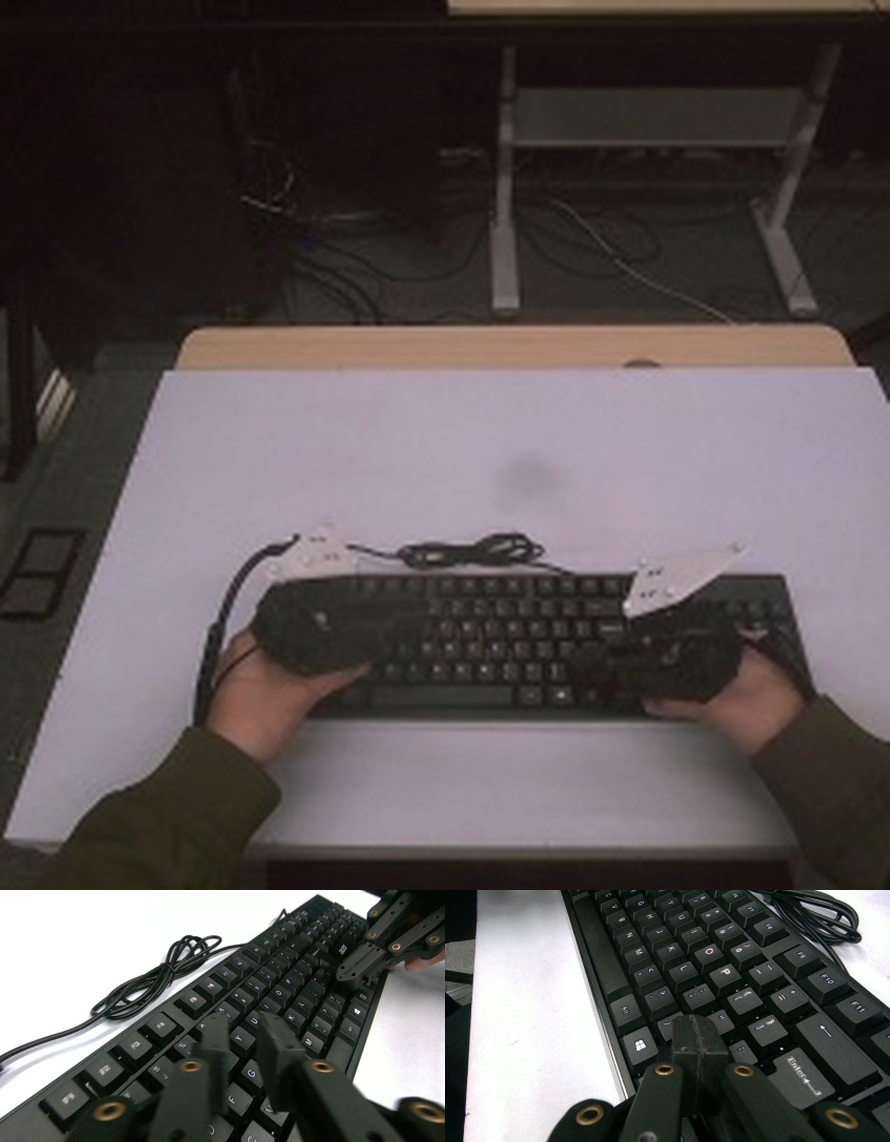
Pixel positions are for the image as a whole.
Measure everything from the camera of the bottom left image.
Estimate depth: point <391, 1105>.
15.8 cm
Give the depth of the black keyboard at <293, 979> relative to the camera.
19.1 cm
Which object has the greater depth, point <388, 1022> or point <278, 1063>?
point <388, 1022>
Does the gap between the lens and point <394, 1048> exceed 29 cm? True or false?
false
